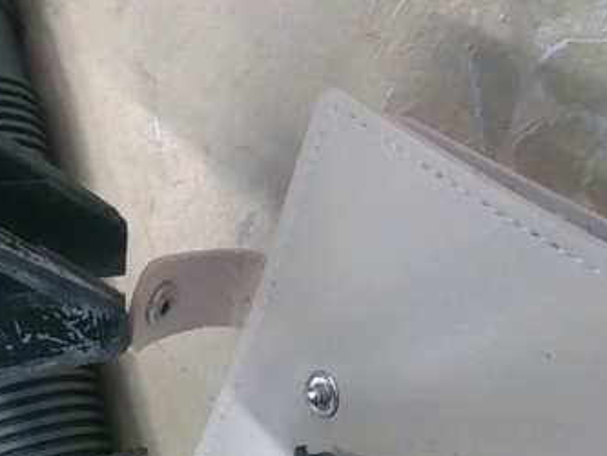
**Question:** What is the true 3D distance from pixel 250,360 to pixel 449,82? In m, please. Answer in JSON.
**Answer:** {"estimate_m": 0.069}

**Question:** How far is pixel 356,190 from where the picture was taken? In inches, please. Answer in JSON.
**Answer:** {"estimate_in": 5.5}

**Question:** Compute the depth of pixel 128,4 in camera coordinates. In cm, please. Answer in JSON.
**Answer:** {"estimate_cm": 25.7}

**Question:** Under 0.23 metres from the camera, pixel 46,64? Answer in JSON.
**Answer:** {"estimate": false}

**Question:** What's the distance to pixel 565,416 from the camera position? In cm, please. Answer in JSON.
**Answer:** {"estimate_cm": 12.0}

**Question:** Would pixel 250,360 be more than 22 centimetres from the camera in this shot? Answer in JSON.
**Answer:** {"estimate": false}

